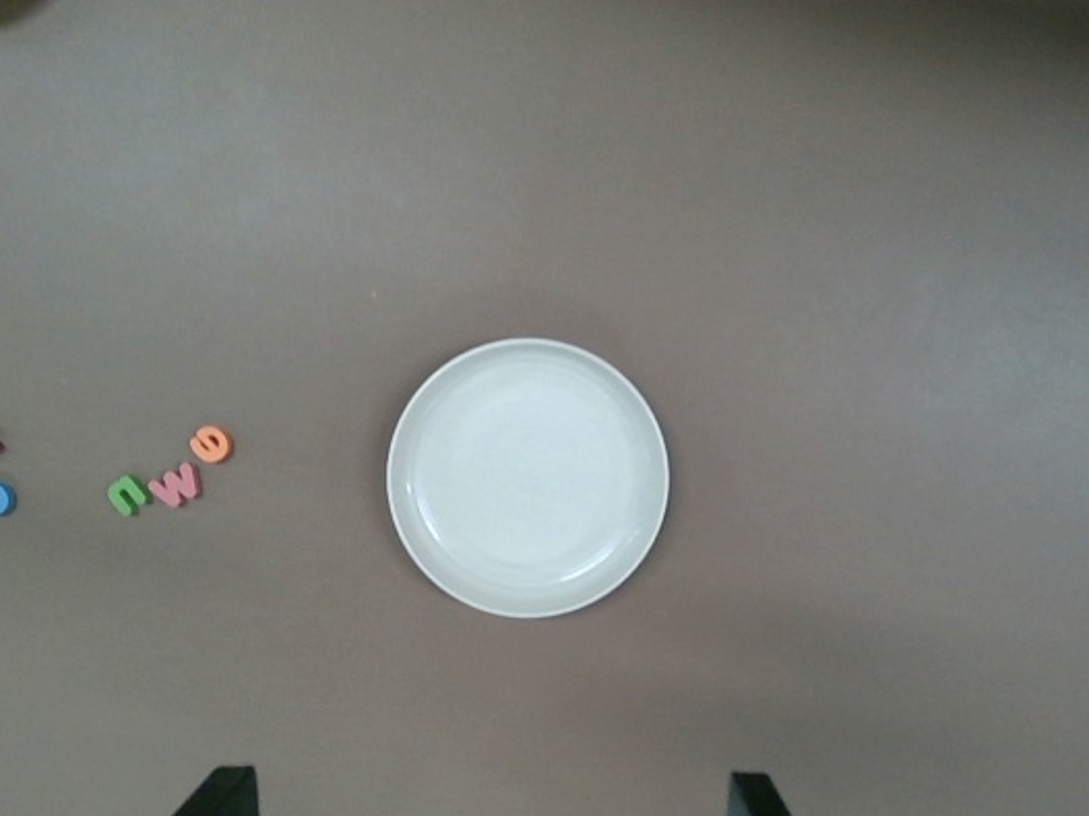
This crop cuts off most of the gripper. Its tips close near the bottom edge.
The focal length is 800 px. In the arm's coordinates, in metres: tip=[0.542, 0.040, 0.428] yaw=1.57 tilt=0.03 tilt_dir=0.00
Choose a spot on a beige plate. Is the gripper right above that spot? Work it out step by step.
Beige plate: pixel (530, 476)
Spot straight below the gripper: (532, 493)
Gap right in the image ≈ -0.001 m
Gap up in the image ≈ 0.013 m
Image right, in the arm's axes = (cos(yaw), sin(yaw)) = (cos(1.57), sin(1.57)) = (0.001, 1.000)
Image up, in the arm's axes = (-sin(yaw), cos(yaw)) = (-1.000, 0.001)
Move = gap right × image right + gap up × image up = -0.001 × (0.001, 1.000) + 0.013 × (-1.000, 0.001) = (-0.013, -0.001) m
Goal = tip + move = (0.542, 0.040) + (-0.013, -0.001) = (0.529, 0.039) m
Distance to move = √((-0.013)² + (-0.001)²) = 0.013 m
Lined up (within 0.02 m)? 0.013 < 0.02, so yes
